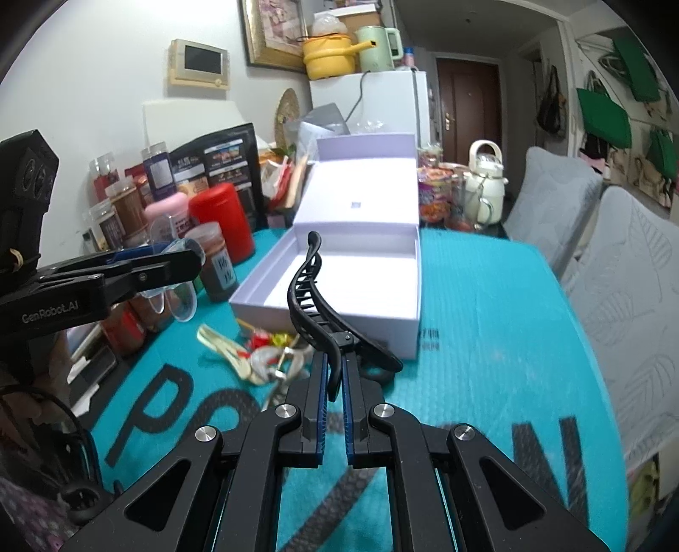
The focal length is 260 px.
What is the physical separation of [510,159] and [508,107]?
2.507ft

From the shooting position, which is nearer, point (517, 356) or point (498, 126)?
point (517, 356)

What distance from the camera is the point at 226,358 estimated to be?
0.286 metres

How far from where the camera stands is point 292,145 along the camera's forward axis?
712 mm

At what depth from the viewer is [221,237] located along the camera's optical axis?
1.182 feet

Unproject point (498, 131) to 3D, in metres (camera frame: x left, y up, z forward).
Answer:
(-2.311, 2.214, 2.631)

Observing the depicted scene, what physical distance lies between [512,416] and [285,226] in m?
0.538

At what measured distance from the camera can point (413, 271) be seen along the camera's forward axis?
0.393m

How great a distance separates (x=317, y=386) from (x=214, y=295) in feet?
1.151

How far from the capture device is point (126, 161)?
38.4 centimetres

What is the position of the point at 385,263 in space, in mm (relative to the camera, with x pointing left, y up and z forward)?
(-84, 43, 419)

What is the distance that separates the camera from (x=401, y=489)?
4.6 cm

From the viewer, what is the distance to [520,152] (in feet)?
7.400

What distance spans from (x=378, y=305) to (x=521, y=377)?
204mm

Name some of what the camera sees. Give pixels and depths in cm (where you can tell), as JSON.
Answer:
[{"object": "box", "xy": [375, 294], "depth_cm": 36.4}, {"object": "black toothed hair clip", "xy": [304, 289], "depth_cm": 14.4}, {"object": "clear clip", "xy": [183, 297]}, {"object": "cream kettle", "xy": [484, 187], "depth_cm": 46.0}, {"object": "turquoise mat", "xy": [488, 319], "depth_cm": 29.4}]

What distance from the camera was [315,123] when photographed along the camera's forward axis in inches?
24.94

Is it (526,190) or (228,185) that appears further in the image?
(526,190)

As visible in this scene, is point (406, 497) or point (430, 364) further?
point (430, 364)
